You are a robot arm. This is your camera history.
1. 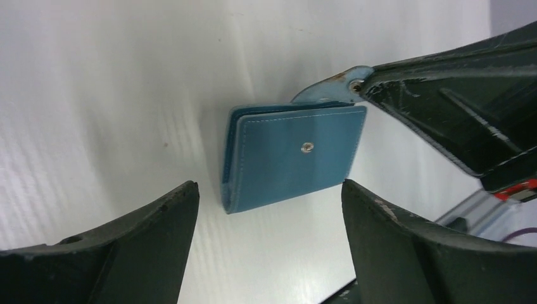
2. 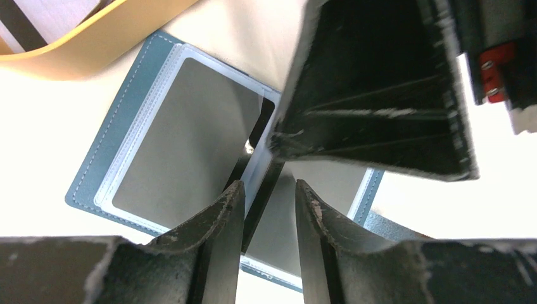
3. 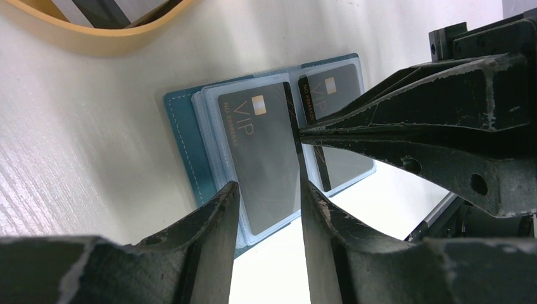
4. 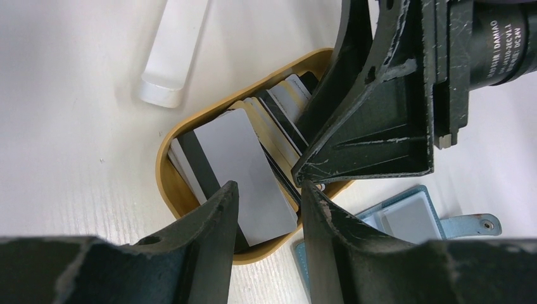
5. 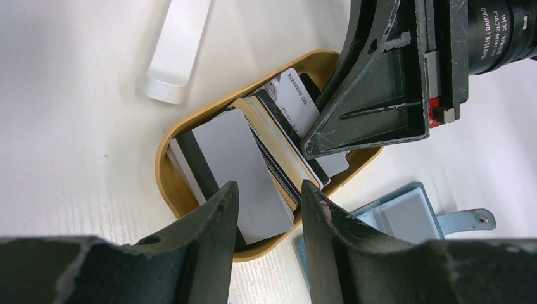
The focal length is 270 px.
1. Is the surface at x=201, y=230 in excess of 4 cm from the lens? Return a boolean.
true
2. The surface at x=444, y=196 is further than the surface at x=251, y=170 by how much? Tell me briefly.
Around 12.3 cm, I think.
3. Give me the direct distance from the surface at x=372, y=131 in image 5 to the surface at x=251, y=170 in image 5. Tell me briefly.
Best guess: 8.5 cm.
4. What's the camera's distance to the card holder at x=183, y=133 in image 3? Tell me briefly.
It's about 14.9 cm away.
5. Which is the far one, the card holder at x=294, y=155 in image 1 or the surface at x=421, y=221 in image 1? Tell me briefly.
I think the card holder at x=294, y=155 in image 1.
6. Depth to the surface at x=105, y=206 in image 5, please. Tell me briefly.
It's roughly 18.7 cm from the lens.
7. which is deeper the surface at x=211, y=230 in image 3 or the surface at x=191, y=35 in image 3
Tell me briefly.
The surface at x=191, y=35 in image 3 is deeper.
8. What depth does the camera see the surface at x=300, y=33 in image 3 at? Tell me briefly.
The surface at x=300, y=33 in image 3 sits about 19.4 cm away.
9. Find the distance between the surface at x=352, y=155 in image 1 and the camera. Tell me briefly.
21.2 cm, roughly.
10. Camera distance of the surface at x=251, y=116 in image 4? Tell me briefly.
I'd say 19.3 cm.
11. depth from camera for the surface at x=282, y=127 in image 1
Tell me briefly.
Depth: 16.6 cm.
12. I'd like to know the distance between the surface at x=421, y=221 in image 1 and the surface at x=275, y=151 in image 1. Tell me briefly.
The distance is about 9.8 cm.
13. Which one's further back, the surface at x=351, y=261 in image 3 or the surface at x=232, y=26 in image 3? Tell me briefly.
The surface at x=232, y=26 in image 3.
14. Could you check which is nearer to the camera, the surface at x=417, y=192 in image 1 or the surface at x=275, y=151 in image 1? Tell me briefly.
It's the surface at x=275, y=151 in image 1.
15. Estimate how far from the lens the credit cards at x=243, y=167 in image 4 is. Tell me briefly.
17.8 cm from the camera.
